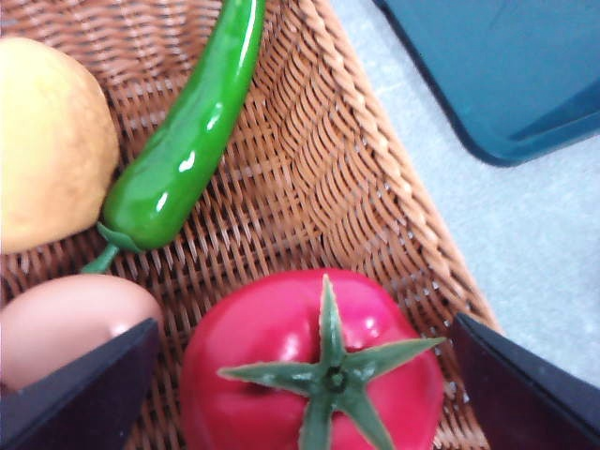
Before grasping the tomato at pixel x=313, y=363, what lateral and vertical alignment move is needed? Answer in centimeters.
right: 0.1 centimeters and down: 0.7 centimeters
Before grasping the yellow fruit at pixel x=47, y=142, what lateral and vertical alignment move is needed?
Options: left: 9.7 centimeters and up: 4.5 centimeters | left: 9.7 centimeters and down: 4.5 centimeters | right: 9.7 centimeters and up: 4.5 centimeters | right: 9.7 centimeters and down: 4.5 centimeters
left: 9.7 centimeters and up: 4.5 centimeters
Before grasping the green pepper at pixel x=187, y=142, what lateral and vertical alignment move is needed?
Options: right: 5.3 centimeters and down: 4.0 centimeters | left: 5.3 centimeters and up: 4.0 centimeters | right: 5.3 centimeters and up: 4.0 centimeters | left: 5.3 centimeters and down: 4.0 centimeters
left: 5.3 centimeters and up: 4.0 centimeters
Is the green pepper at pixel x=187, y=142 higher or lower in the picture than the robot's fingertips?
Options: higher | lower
higher
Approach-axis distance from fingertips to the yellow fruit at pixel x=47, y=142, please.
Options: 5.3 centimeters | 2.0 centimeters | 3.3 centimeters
5.3 centimeters
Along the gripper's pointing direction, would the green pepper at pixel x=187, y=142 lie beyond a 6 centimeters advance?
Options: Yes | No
Yes
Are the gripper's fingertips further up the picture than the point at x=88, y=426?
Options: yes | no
yes
